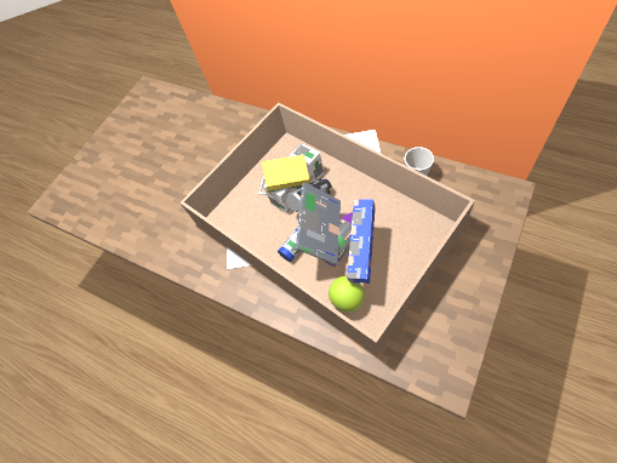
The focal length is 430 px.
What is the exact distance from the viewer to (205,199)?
1.17 metres

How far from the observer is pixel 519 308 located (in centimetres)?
164.0

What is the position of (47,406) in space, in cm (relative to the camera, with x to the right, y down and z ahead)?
(-104.0, 69.9, 172.5)

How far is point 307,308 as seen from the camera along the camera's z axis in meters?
1.05

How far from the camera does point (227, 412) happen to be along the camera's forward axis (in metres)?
1.62

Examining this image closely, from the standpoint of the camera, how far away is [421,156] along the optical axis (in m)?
1.15

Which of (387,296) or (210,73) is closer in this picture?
(387,296)

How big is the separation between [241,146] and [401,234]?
19.33 inches

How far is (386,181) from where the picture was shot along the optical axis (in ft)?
3.79

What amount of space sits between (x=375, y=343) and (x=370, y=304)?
0.509 feet

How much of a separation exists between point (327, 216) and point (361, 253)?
14.6 centimetres

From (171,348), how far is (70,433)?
473 millimetres

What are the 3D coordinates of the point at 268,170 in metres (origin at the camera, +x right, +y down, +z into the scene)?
(-0.101, -0.155, 1.084)

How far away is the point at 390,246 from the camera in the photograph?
3.567 ft

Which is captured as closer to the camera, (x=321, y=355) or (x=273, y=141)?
(x=273, y=141)

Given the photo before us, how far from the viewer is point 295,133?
4.212 ft

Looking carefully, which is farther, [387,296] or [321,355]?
[321,355]
